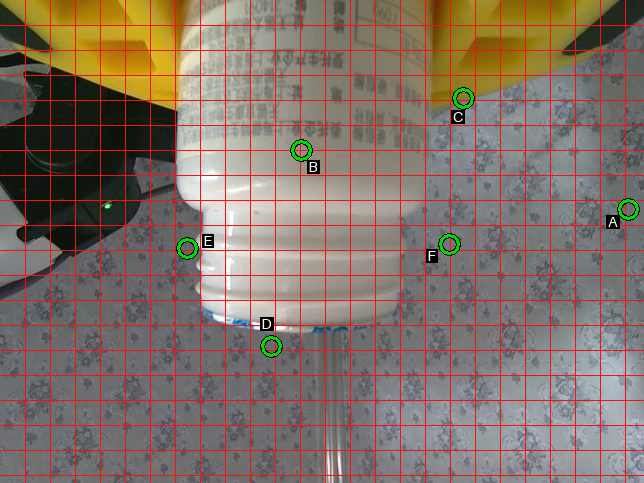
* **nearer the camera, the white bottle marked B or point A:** the white bottle marked B
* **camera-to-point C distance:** 7.7cm
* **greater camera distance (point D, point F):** point D
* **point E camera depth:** 69.4cm
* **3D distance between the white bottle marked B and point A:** 49.8cm
